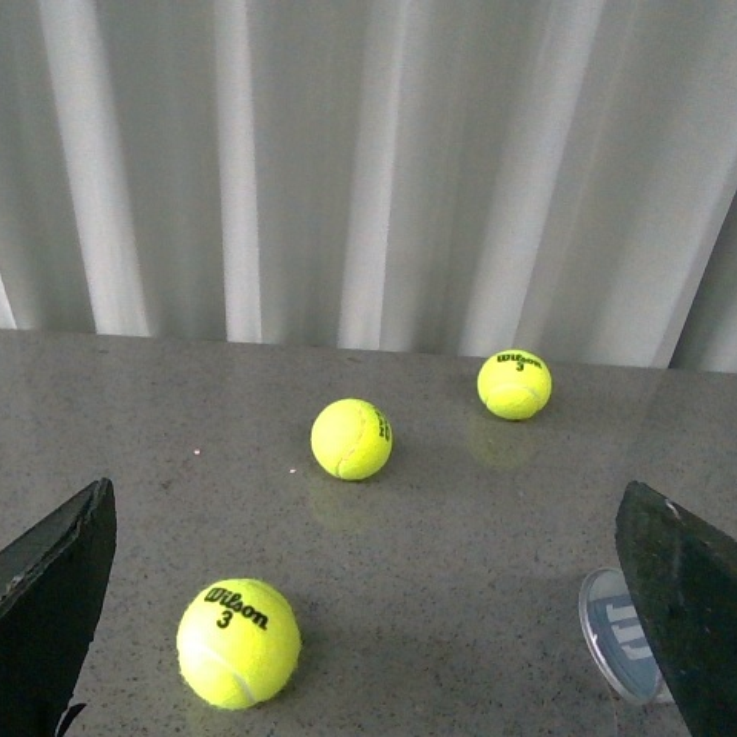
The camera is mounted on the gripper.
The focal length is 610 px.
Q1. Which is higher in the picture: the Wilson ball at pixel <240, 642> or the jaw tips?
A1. The jaw tips.

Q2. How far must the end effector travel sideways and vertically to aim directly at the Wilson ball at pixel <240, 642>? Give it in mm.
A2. 42 millimetres left and 210 millimetres down.

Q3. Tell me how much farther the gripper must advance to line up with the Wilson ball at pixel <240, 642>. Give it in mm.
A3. 129 millimetres.

